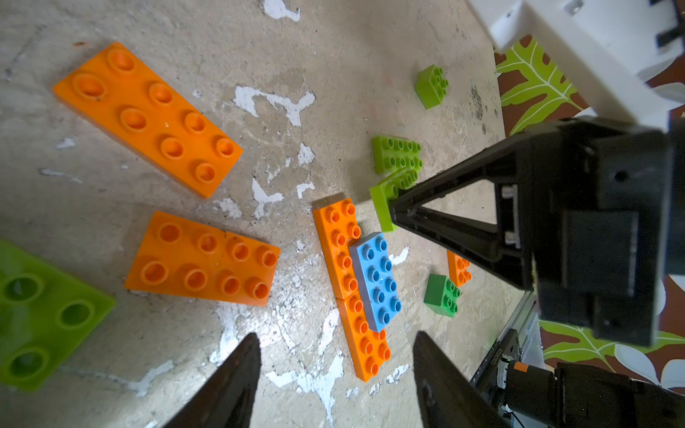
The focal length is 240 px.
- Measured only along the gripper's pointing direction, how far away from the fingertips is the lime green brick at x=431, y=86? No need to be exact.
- 24 cm
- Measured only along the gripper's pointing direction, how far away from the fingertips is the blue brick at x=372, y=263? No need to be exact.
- 8 cm
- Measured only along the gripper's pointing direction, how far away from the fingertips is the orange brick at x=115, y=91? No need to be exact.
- 5 cm
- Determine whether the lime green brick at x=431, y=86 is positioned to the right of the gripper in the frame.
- Yes
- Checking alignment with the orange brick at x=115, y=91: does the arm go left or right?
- Left
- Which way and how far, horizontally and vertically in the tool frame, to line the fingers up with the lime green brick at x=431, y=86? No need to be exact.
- Right: 10 cm / up: 8 cm
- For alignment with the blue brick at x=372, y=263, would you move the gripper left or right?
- Right
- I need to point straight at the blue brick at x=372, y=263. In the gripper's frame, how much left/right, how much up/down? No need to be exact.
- Right: 3 cm / down: 3 cm
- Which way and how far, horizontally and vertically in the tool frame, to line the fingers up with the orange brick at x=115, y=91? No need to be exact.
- Left: 9 cm / up: 8 cm
